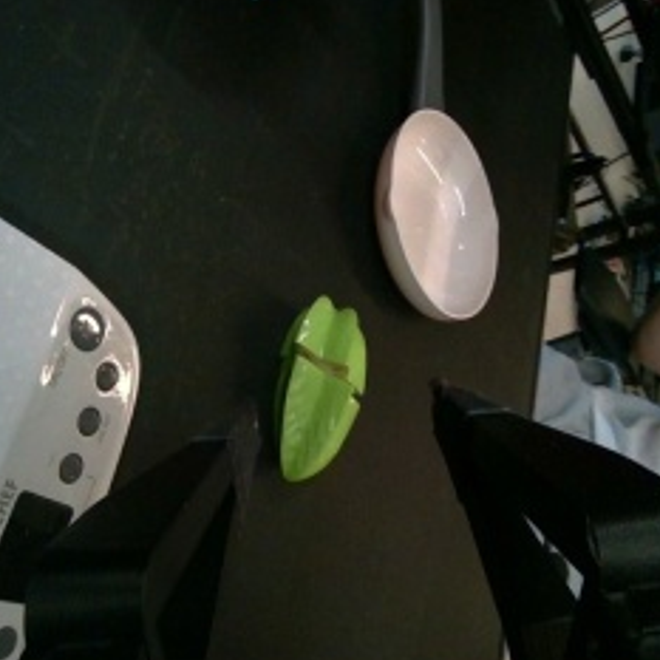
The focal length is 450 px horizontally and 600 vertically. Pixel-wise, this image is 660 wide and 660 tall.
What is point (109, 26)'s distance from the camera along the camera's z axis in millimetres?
204

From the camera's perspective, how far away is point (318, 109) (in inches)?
10.55

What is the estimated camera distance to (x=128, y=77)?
0.679 ft

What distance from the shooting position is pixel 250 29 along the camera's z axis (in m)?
0.246

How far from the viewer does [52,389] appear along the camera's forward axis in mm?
151

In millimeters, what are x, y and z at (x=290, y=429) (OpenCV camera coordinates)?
(-20, 38, 225)

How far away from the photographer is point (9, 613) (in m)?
0.142

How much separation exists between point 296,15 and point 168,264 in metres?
0.140

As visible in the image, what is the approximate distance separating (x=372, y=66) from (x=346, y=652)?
282 mm

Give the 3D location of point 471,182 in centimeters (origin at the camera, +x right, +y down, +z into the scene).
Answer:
(10.7, -8.4, 33.6)

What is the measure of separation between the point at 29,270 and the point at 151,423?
7.4cm

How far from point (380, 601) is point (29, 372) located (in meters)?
0.219

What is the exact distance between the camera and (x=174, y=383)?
210 millimetres

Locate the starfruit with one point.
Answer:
[321, 392]

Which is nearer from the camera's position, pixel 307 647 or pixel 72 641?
pixel 72 641

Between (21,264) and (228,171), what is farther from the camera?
(228,171)

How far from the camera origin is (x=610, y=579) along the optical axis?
69mm

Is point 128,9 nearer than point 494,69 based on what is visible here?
Yes
